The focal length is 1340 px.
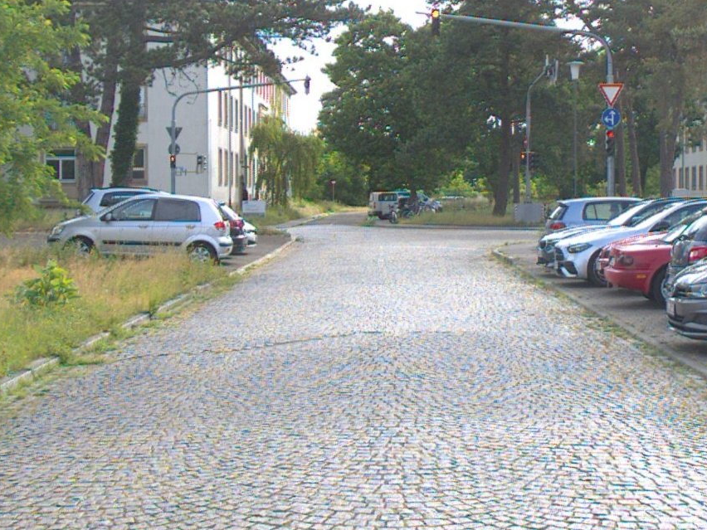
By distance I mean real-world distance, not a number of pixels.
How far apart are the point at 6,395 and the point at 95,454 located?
3.12 m

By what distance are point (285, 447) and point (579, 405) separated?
2626 millimetres

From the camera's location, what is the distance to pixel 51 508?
694 cm

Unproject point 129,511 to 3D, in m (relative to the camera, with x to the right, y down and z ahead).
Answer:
(-1.09, 1.15, 6.71)

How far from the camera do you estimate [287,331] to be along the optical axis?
1538cm

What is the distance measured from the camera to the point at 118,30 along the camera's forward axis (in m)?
43.8

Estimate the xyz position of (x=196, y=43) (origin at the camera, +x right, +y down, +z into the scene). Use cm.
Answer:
(-560, -756, 4814)

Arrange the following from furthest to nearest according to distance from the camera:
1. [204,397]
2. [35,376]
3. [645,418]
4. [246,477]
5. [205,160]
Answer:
1. [205,160]
2. [35,376]
3. [204,397]
4. [645,418]
5. [246,477]

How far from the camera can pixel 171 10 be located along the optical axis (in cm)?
4568

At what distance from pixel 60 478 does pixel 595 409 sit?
3.92m

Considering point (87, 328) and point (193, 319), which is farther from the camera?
point (193, 319)

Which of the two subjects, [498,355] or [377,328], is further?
[377,328]

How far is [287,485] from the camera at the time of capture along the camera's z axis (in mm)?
7052

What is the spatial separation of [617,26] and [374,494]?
57.1 m

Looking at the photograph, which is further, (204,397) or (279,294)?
(279,294)

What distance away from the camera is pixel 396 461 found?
303 inches

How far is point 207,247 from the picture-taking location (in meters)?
28.0

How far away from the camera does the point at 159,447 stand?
8.38 m

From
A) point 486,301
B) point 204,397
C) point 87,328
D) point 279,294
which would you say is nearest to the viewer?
point 204,397

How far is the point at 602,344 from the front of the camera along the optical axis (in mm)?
14187

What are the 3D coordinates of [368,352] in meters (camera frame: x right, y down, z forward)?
(0.14, 0.80, 13.04)

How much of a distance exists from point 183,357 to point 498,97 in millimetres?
62334

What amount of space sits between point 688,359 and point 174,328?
6.48 metres
